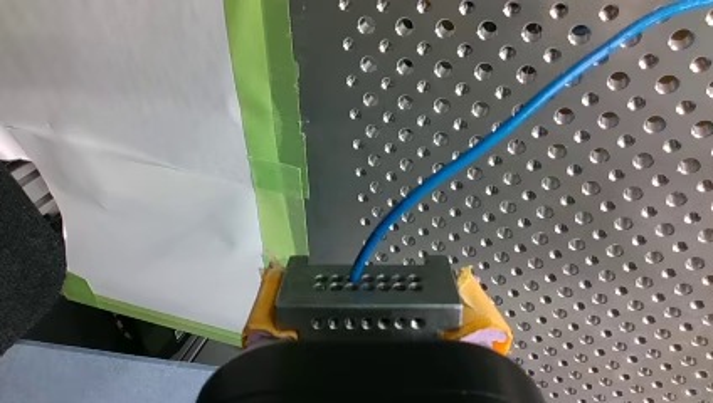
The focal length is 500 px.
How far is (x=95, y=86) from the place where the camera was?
1.186ft

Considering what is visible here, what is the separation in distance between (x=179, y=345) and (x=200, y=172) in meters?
0.750

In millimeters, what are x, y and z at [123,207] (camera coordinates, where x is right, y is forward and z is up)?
(-205, 443, 7)

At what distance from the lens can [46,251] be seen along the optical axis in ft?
1.719

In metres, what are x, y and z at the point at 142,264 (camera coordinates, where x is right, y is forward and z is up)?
(-0.207, 0.485, -0.047)

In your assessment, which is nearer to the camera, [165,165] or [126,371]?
[165,165]

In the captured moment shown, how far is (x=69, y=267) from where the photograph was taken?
547 millimetres

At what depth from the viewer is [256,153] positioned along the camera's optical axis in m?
0.339

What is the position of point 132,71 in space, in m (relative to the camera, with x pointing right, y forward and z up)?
(-0.150, 0.337, 0.096)

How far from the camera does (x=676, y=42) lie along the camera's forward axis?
21.5 centimetres

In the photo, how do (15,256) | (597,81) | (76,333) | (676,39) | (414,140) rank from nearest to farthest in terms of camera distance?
1. (676,39)
2. (597,81)
3. (414,140)
4. (15,256)
5. (76,333)

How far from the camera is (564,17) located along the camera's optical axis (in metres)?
0.224

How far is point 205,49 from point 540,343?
0.965 feet

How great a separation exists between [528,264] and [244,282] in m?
0.239

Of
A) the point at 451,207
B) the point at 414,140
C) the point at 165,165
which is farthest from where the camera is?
the point at 165,165

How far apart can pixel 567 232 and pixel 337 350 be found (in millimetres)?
241

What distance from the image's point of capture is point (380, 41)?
0.259 m

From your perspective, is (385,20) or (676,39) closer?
(676,39)

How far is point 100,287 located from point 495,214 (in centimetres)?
43.8

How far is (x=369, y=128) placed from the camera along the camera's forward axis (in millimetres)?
296

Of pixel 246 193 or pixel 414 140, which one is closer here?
pixel 414 140

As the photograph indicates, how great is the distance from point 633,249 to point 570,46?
0.124 meters

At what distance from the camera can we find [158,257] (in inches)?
18.34
